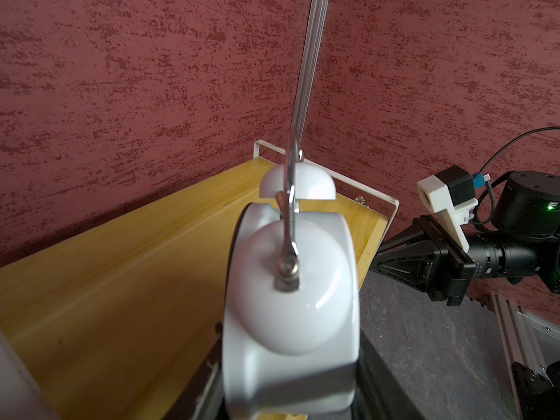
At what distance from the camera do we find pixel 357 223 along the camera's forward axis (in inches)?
10.19

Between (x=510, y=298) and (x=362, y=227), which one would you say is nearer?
(x=362, y=227)

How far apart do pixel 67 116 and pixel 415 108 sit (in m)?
0.706

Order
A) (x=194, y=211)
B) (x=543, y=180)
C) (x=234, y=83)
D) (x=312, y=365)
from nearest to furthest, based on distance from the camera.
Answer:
(x=312, y=365)
(x=194, y=211)
(x=543, y=180)
(x=234, y=83)

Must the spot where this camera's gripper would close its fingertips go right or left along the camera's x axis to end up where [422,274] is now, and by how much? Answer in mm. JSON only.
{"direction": "right", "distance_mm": 175}

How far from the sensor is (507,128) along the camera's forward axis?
1.724ft

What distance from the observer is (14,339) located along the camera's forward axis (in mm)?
128

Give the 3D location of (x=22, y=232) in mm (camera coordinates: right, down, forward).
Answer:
(-309, 25, 300)

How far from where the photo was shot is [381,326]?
0.547 metres

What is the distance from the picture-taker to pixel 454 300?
279 mm

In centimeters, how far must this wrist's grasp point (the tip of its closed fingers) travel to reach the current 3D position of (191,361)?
7.0

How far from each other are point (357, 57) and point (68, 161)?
670mm

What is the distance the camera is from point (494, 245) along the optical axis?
27.6 cm

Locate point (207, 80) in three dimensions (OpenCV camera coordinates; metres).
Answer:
(-0.129, -0.219, 0.432)

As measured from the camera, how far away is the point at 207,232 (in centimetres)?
21.2

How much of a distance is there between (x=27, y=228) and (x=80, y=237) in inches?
7.69

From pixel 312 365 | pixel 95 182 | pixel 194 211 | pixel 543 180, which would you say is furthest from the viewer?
pixel 95 182

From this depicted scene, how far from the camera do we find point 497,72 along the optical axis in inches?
19.65

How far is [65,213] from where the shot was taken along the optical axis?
0.331 meters

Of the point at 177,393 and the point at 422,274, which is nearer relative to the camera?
the point at 177,393

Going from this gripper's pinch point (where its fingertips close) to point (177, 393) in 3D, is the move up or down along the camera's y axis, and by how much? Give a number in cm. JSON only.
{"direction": "down", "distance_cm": 3.6}

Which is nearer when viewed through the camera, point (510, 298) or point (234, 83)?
point (234, 83)

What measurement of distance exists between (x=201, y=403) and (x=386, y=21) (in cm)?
75.9

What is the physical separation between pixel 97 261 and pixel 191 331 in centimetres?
8.7

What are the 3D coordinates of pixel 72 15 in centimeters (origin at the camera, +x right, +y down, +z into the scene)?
(-21.5, -19.0, 25.5)

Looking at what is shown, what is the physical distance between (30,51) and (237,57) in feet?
1.018

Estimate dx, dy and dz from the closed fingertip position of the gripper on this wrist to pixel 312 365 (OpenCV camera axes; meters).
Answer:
(0.006, -0.003, -0.019)
